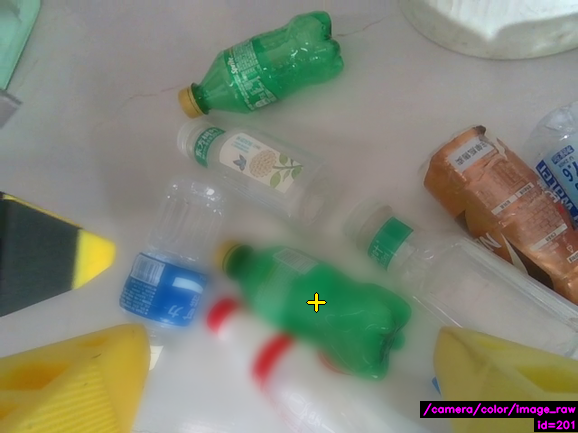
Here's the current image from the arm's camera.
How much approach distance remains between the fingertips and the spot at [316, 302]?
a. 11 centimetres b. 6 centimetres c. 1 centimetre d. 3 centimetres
a
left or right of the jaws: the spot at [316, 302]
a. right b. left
a
